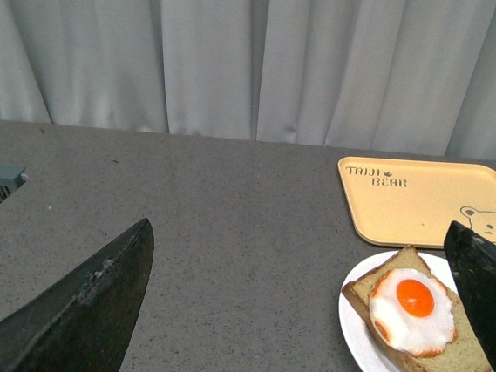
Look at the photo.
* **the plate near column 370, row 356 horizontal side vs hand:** Right
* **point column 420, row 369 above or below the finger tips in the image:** Below
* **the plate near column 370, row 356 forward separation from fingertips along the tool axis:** 123 mm
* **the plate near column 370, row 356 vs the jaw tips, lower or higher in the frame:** Lower
